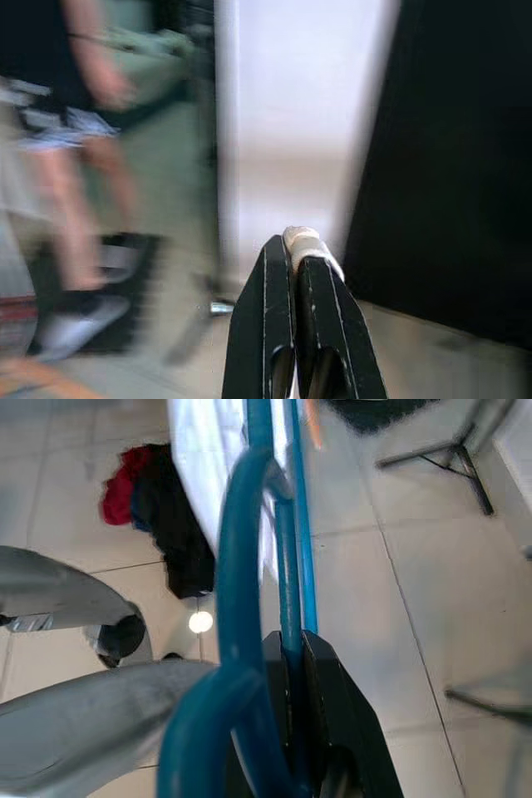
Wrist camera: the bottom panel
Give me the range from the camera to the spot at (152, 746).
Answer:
30 centimetres
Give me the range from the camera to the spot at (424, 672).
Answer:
82 centimetres
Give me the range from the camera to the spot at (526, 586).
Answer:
86 centimetres
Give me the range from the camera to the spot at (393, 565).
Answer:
92 centimetres
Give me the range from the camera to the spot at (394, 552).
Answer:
94 centimetres
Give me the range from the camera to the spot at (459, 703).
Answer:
79 centimetres
